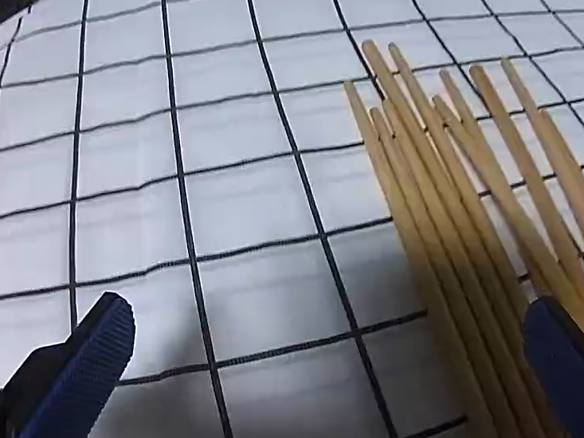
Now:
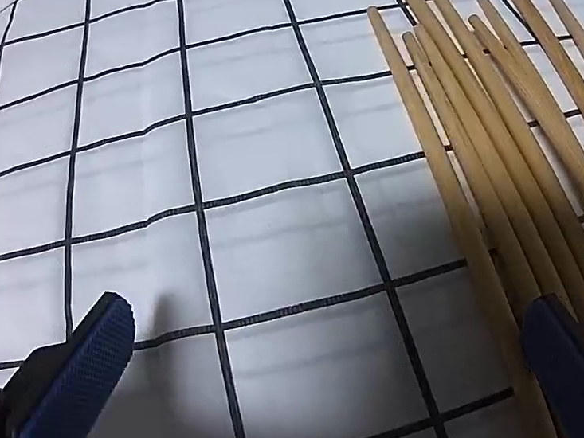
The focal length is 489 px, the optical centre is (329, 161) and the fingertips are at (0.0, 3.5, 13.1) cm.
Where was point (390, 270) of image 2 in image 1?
[358, 320]
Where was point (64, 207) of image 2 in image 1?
[67, 253]
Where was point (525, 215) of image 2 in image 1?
[473, 276]
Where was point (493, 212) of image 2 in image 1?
[447, 272]
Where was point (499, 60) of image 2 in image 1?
[456, 134]
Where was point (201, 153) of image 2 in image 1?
[193, 211]
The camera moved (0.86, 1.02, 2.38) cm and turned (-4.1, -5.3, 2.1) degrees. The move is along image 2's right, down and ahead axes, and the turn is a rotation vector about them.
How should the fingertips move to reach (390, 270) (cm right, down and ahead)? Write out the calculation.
In image 1: (358, 320)
Lens distortion: small
Without the rotation = (358, 320) rotated by (4.1, 5.3, -2.1) degrees = (408, 282)
Parallax in x = 408 - 390 = 18 px
Pixels from centre = 408 - 329 = 79 px
Depth = (focal length * move right - pixels from centre * move ahead) / parallax = (489 * 0.86 - 79 * 2.38) / 18 = (420.54 - 188.02) / 18 = 232.52 / 18 = 12.9 cm
Right of the camera: about 1.7 cm
Down from the camera: about 3.0 cm
Offset = (right, down, depth) - fingertips = (1.7, 3.0, 12.9) - (0.0, 3.5, 13.1) = (1.7, -0.5, -0.2) cm
Between the fingers? yes
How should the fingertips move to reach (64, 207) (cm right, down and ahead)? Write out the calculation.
In image 1: (67, 253)
Lens distortion: noticeable, but triangulation still works here
Without the rotation = (67, 253) rotated by (4.1, 5.3, -2.1) degrees = (128, 222)
Parallax in x = 128 - 64 = 64 px
Pixels from centre = 128 - 329 = -201 px
Depth = (focal length * move right - pixels from centre * move ahead) / parallax = (489 * 0.86 - (-201) * 2.38) / 64 = (420.54 - (-478.38)) / 64 = 898.92 / 64 = 14.0 cm
Right of the camera: about -8.5 cm
Down from the camera: about 1.5 cm
Offset = (right, down, depth) - fingertips = (-8.5, 1.5, 14.0) - (0.0, 3.5, 13.1) = (-8.5, -2.0, 0.9) cm
Between the fingers? no
